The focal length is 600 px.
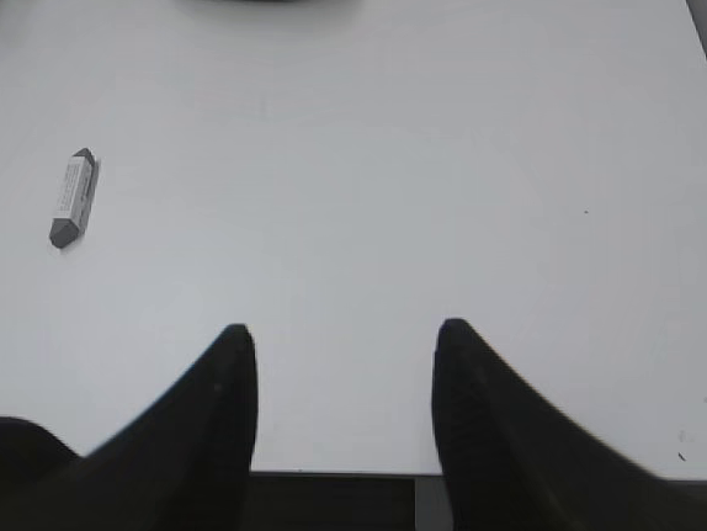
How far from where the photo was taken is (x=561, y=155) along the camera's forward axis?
15.69 inches

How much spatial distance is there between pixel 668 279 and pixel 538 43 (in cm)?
19.6

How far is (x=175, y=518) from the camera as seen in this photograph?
0.218ft

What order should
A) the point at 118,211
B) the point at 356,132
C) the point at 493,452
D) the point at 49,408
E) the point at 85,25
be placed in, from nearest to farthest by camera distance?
the point at 493,452
the point at 49,408
the point at 118,211
the point at 356,132
the point at 85,25

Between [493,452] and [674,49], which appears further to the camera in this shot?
[674,49]

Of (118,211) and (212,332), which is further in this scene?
(118,211)

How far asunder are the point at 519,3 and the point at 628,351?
27.8 cm

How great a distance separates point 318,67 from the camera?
1.401 feet

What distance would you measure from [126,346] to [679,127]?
0.381 m

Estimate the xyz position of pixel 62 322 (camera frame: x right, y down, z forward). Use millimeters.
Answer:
(-162, 31, 340)

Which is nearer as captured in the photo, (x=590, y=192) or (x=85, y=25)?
(x=590, y=192)

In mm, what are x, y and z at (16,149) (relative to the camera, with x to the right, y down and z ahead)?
(-217, -75, 390)

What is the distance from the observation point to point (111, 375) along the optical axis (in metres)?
0.328

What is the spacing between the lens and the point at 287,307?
347 millimetres

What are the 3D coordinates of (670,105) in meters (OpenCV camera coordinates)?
(0.221, -0.112, 0.419)

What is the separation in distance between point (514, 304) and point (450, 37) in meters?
0.213

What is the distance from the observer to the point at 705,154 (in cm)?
40.2

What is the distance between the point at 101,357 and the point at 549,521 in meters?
0.312

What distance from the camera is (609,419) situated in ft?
1.065

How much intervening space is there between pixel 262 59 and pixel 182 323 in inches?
7.95

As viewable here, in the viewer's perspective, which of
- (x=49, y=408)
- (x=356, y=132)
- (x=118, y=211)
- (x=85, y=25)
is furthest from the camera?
(x=85, y=25)

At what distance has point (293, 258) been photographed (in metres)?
0.361

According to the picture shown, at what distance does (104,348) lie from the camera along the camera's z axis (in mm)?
335
